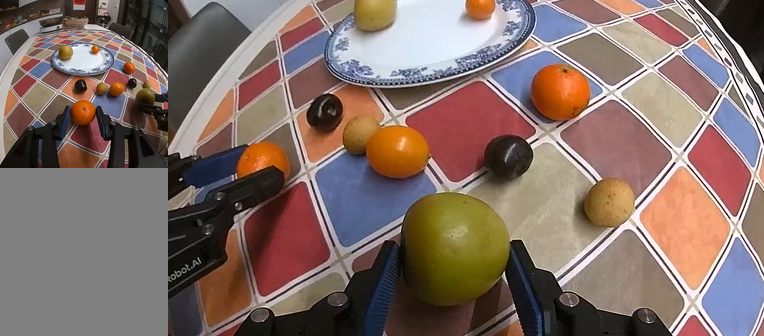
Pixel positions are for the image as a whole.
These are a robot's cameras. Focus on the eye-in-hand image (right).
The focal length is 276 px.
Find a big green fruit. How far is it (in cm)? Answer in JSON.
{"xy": [456, 247], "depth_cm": 9.6}
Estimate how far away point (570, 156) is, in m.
0.163
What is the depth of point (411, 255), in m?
0.101
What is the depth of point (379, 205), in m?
0.162
